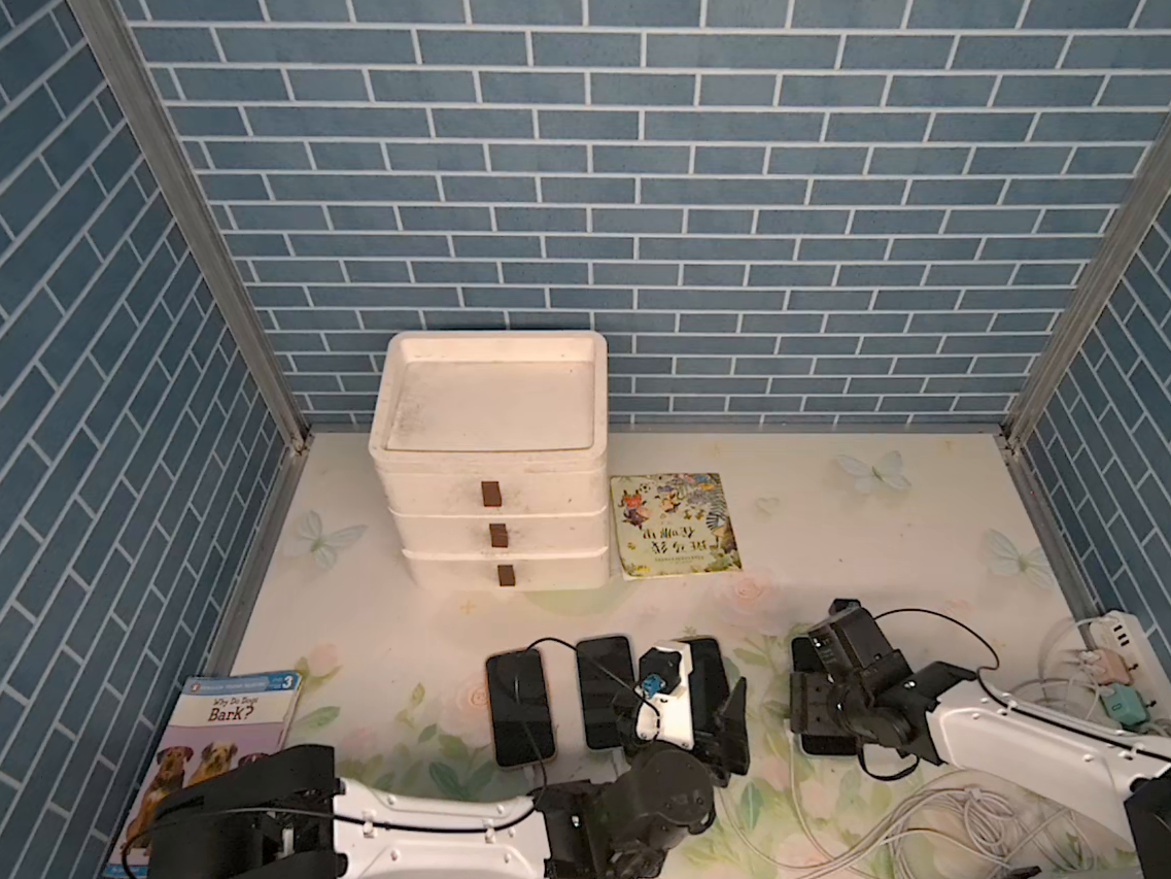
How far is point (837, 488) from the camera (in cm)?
116.8
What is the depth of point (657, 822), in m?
0.558
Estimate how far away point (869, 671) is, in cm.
70.6
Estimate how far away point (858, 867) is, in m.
0.814
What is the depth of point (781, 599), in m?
1.031
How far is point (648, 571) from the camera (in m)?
1.047
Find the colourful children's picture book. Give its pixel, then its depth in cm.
(672, 523), 111.2 cm
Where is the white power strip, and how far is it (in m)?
(1123, 633), 0.980 m
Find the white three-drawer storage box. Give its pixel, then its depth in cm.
(489, 450), 86.4 cm
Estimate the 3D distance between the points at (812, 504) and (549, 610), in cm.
42.9
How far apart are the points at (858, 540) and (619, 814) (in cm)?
66.2
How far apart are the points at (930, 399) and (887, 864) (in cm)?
71.9
